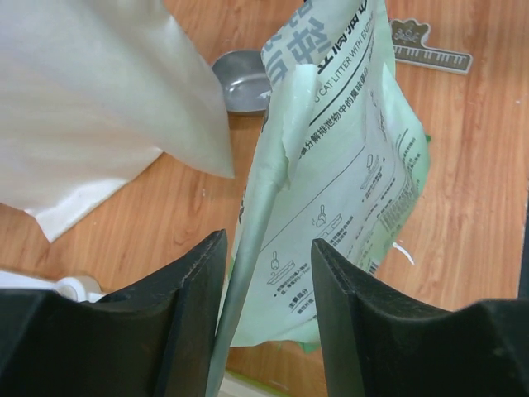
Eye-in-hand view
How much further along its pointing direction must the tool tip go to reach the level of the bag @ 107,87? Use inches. Approx. 4.2 inches.
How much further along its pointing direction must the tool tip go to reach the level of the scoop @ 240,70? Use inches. Approx. 12.0 inches.
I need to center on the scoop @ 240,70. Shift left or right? Left.
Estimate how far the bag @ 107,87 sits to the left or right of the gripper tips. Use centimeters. Left 10.7 centimeters.
